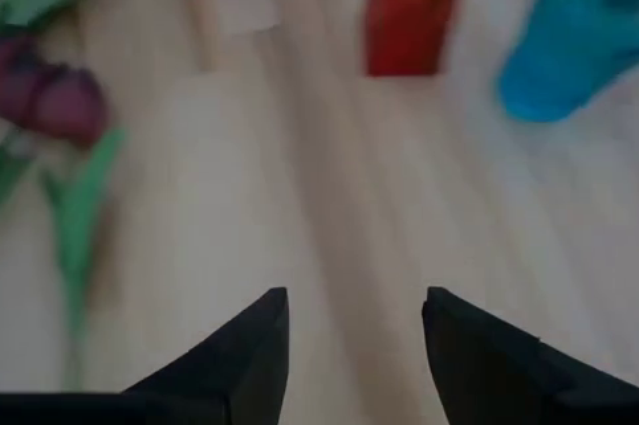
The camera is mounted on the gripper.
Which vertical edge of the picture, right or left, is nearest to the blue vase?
Right.
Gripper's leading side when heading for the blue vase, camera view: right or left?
Right.
